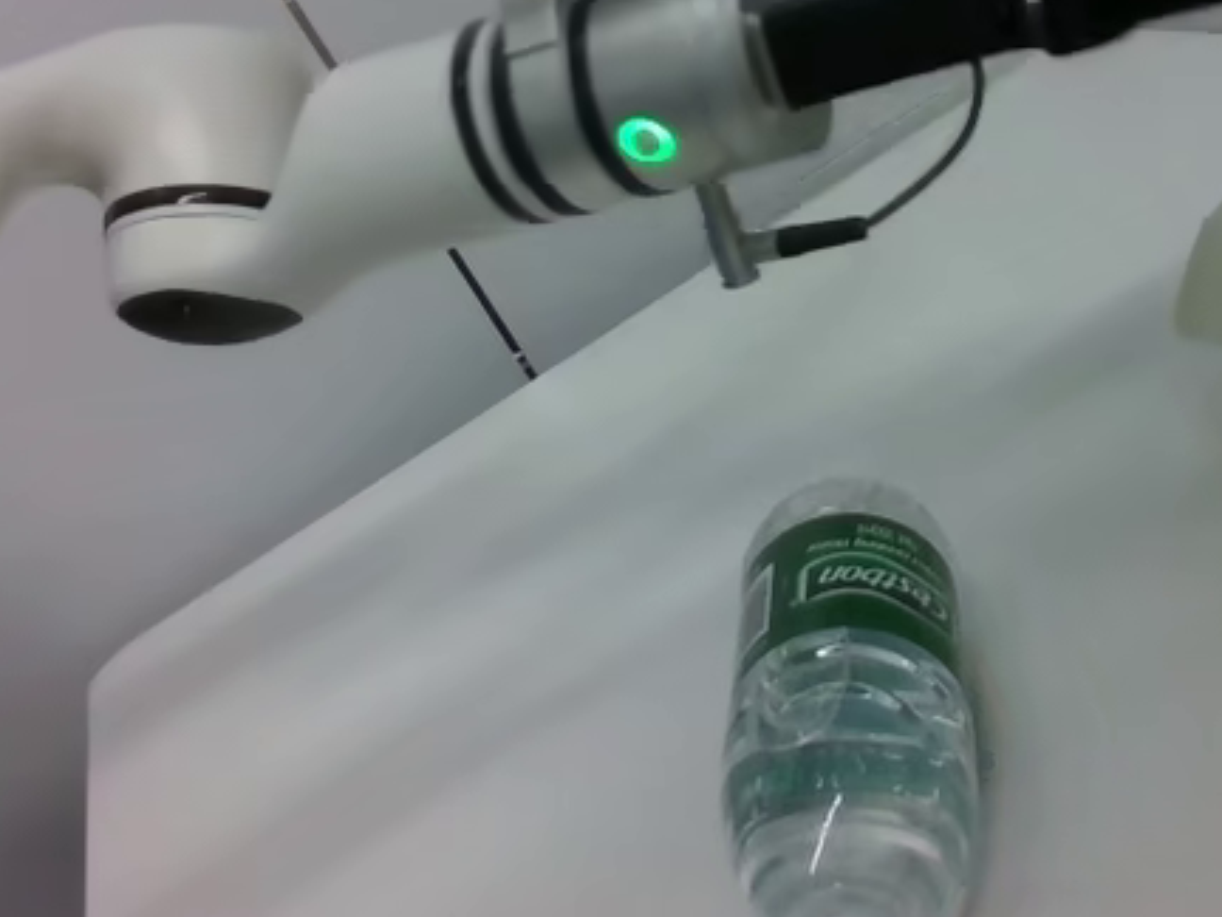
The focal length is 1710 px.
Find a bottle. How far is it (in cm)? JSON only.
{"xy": [852, 731], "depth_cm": 37.9}
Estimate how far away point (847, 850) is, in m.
0.359
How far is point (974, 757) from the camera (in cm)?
40.3
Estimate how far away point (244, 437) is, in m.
0.844
